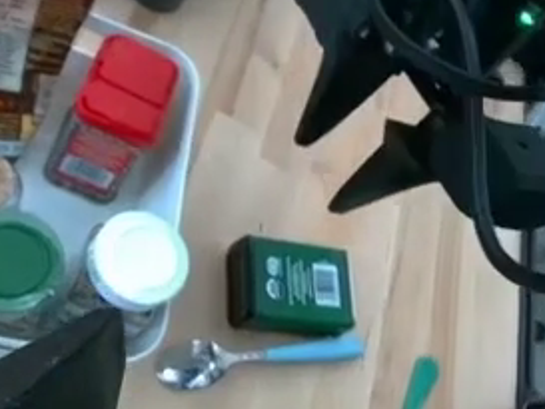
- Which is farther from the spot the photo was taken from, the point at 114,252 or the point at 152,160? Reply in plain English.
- Looks like the point at 152,160.
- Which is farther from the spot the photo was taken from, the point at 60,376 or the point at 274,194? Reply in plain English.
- Looks like the point at 274,194.
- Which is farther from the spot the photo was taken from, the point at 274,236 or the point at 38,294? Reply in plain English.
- Looks like the point at 274,236.
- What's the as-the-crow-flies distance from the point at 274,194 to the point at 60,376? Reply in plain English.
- It's about 0.409 m.
